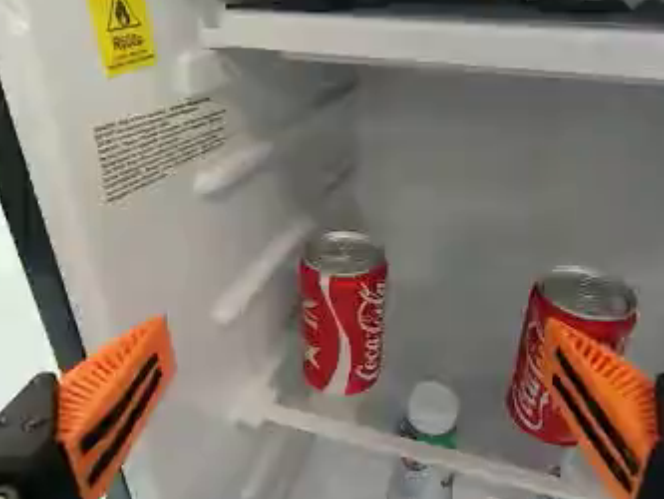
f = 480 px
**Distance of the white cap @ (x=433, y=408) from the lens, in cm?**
It's roughly 37.1 cm from the lens.

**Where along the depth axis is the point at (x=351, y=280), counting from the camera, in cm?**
29.2 cm, roughly.

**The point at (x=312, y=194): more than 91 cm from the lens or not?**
no

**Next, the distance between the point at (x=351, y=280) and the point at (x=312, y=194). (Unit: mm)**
Estimated: 124 mm.

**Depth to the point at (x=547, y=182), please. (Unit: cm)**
It's roughly 46.2 cm from the lens.

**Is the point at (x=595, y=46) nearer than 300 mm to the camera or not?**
yes

